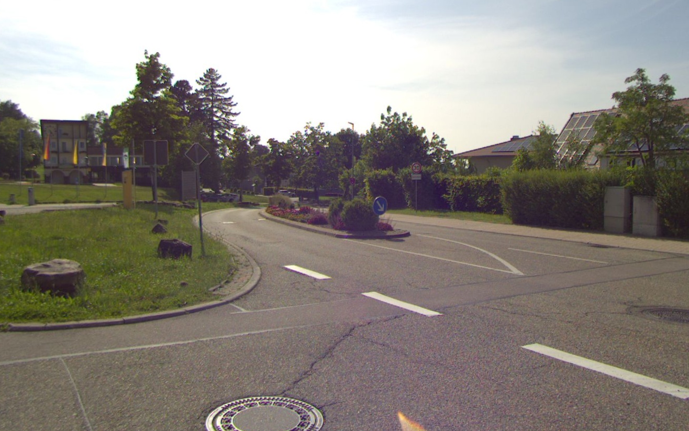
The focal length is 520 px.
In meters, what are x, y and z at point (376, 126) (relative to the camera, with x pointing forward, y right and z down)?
(45.18, 2.79, -7.51)

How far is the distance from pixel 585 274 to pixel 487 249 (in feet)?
11.5

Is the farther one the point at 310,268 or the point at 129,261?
the point at 310,268

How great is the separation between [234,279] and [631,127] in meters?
16.1

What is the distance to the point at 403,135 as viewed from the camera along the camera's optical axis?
46.8 metres

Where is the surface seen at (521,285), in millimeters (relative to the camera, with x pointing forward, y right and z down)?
(8378, 2829, 1072)

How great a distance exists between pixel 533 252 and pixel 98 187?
72.0 metres

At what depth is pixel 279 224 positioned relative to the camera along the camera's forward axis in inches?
813

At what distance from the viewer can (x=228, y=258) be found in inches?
393

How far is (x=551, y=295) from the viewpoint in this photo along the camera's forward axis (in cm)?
771

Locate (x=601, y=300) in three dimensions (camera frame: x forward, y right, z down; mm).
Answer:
(7392, 3612, 1142)

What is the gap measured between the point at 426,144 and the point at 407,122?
310 cm

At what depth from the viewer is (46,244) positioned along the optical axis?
1007 centimetres

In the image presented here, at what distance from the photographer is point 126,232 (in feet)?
43.2

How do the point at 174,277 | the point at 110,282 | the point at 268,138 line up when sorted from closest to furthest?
the point at 110,282 < the point at 174,277 < the point at 268,138

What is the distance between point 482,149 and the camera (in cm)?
7181

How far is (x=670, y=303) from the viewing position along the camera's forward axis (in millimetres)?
7290

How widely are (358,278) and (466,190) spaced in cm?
2504

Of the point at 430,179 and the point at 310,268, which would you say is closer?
the point at 310,268

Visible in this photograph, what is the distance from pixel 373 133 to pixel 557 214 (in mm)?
28612

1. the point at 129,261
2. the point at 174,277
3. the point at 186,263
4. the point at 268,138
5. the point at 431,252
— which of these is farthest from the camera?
the point at 268,138

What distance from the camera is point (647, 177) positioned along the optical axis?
1692 cm

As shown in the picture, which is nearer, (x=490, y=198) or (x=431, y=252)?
(x=431, y=252)
